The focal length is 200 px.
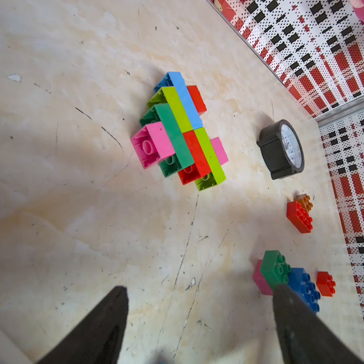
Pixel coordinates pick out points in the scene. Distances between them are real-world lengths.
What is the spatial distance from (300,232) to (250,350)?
249 mm

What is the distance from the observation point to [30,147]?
0.16 meters

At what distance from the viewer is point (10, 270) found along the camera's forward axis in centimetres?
13.5

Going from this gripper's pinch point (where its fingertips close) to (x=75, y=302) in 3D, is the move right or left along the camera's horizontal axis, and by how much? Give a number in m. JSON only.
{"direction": "left", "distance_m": 0.082}

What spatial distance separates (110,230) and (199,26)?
34.9cm

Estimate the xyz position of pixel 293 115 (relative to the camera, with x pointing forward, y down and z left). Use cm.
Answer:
(55.9, -17.9, -32.2)

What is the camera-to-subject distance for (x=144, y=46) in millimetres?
254

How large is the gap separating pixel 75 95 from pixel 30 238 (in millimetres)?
114

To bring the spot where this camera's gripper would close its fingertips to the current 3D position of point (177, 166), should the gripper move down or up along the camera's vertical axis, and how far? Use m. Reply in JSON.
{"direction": "up", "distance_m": 0.064}

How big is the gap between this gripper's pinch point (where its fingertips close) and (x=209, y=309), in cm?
14.8

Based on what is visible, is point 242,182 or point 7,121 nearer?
point 7,121

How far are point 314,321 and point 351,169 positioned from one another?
830 mm

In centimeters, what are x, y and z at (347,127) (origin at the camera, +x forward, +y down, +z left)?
(70.8, -19.0, -61.7)

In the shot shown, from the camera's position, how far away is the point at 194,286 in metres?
0.21

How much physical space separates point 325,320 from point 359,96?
696 mm

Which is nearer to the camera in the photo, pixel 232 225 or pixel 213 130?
pixel 232 225

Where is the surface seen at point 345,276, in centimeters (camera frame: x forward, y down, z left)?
(51.3, 23.7, -44.0)

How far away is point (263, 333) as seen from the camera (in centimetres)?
26.1

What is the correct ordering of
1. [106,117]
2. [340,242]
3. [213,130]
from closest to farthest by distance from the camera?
[106,117] → [213,130] → [340,242]

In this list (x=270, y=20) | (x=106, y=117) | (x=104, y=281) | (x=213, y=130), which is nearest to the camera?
(x=104, y=281)

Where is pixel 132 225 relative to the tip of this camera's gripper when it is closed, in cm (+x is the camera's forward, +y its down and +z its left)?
(9.4, -1.3, 5.2)

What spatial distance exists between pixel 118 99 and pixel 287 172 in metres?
0.30

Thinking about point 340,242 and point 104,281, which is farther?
point 340,242

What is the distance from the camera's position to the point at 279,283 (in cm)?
24.8

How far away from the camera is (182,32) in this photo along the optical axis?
31.3 cm

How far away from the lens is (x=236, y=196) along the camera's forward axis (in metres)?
0.30

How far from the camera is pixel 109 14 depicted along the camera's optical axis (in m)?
0.23
